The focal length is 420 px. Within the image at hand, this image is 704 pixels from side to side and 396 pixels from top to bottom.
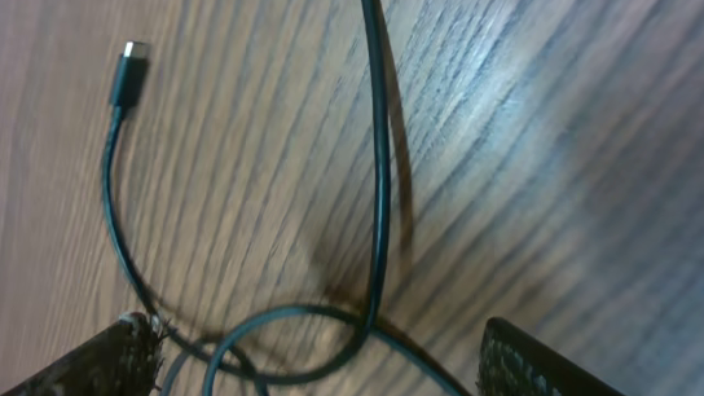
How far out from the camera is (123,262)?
0.201 metres

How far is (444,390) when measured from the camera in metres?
0.143

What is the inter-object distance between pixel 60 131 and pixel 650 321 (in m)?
0.262

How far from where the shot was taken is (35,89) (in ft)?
0.707

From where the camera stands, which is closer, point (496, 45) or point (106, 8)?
point (496, 45)

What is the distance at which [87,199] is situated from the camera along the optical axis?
8.26 inches

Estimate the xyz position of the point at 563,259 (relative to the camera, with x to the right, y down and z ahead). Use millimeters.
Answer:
(60, 17, 123)

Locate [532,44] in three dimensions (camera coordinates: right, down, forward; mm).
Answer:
(50, -42, 117)

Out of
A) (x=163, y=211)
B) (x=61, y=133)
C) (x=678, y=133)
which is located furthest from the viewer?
(x=61, y=133)

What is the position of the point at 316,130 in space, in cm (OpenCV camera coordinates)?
(-1.3, -2.4, 14.9)

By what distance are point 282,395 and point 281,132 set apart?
0.108 m

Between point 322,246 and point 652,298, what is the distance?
99 millimetres

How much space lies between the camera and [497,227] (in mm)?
129

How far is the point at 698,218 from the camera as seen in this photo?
0.358 feet

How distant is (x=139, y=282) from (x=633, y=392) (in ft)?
0.654

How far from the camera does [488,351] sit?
0.307ft

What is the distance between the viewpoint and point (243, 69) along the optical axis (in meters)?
0.157

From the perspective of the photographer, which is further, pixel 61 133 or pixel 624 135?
pixel 61 133

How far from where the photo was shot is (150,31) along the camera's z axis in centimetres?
17.4

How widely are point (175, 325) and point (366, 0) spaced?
0.540 ft

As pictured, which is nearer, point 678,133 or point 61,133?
point 678,133

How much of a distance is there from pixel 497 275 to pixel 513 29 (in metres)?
0.072

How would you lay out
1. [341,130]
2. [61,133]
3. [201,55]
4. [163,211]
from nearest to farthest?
[341,130]
[201,55]
[163,211]
[61,133]
